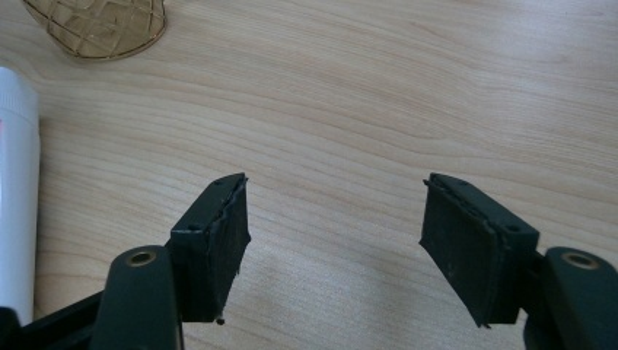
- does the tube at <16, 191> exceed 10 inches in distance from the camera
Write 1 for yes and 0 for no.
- 0
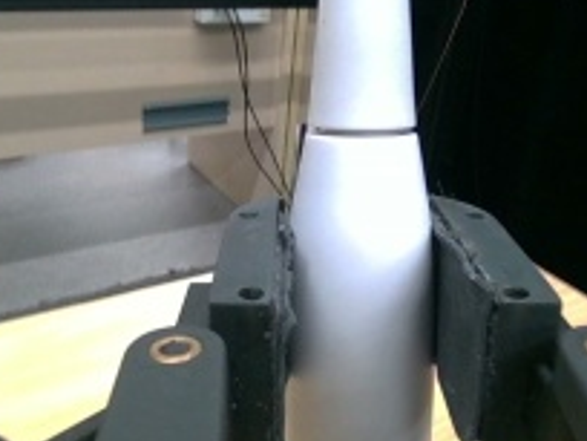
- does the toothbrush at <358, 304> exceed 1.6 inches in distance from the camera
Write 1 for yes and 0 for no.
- 1
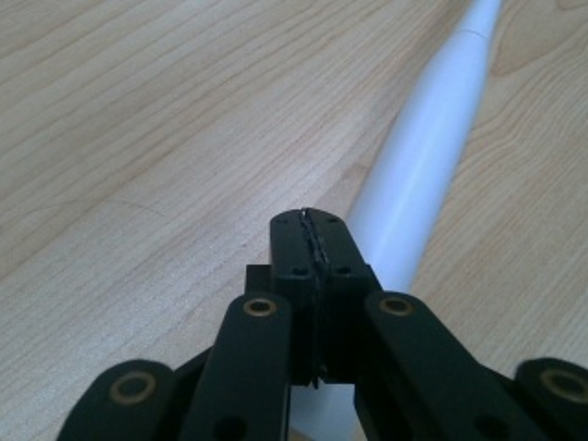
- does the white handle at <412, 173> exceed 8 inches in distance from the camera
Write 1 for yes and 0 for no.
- 0
